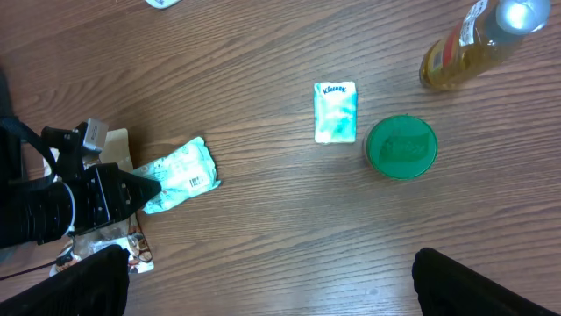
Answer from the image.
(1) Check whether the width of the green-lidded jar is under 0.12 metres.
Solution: yes
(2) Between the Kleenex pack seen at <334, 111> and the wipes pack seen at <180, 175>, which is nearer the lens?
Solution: the Kleenex pack
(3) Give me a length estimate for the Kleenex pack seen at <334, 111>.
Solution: 0.074 metres
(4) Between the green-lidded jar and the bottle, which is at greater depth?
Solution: the green-lidded jar
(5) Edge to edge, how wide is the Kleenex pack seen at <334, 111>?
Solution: 0.051 metres
